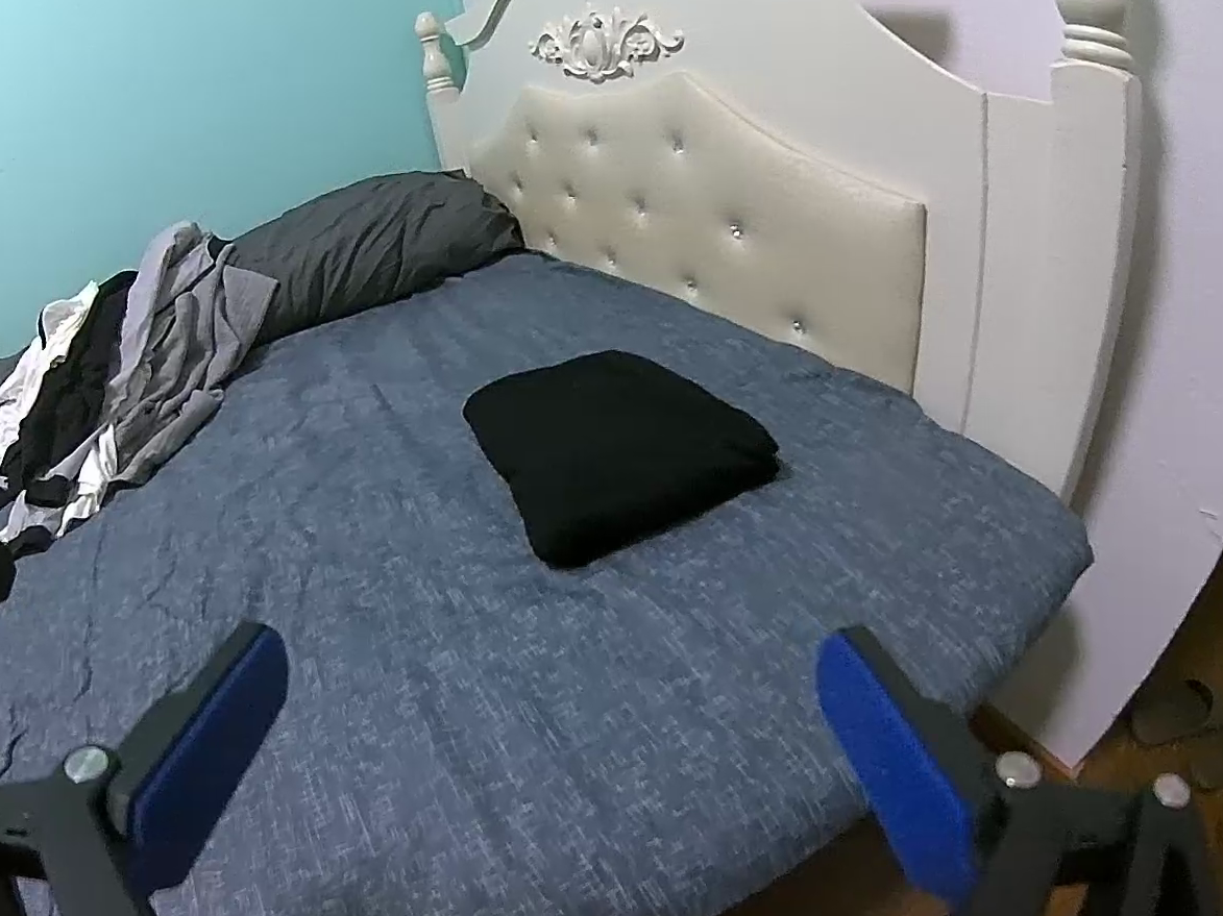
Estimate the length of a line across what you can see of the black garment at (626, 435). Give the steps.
Physical size: about 20.4 cm
Edge pixels: (509, 485), (715, 397)
Apparent size = sqrt((715 - 509)^2 + (485 - 397)^2) = 224 px
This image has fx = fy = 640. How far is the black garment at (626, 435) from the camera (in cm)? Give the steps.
Depth = focal length * physical size / apparent size = 640 * 20.4 / 224 = 58.3 cm
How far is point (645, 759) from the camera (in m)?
0.35
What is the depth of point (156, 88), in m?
1.09
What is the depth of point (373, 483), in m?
0.69
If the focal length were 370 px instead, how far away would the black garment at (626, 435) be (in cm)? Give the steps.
Depth = focal length * physical size / apparent size = 370 * 20.4 / 224 = 33.7 cm
